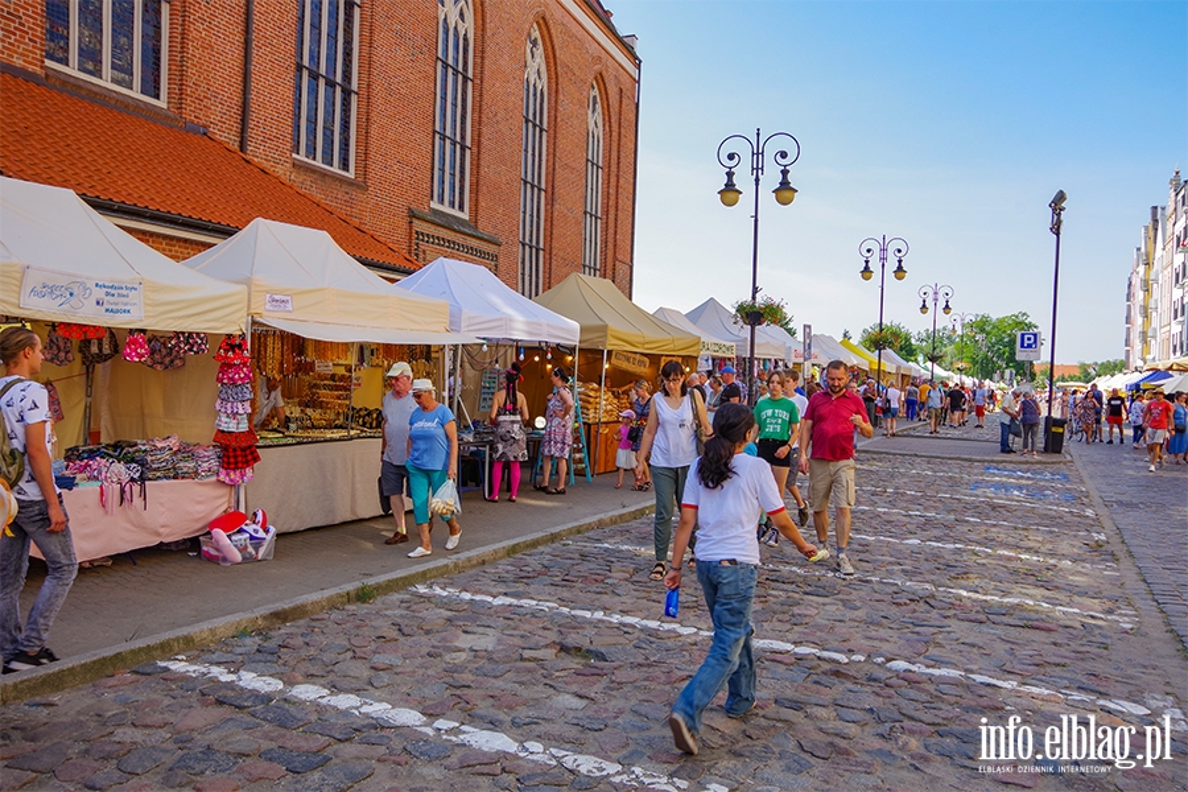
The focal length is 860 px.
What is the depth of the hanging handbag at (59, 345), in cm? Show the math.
Edges: (56, 324), (56, 365)
Physical span ≈ 39.8 cm
Span in pixels = 365 − 324 = 41 px
Depth = focal length × physical span ÷ span in pixels = 860 × 39.8 ÷ 41 = 834.8 cm
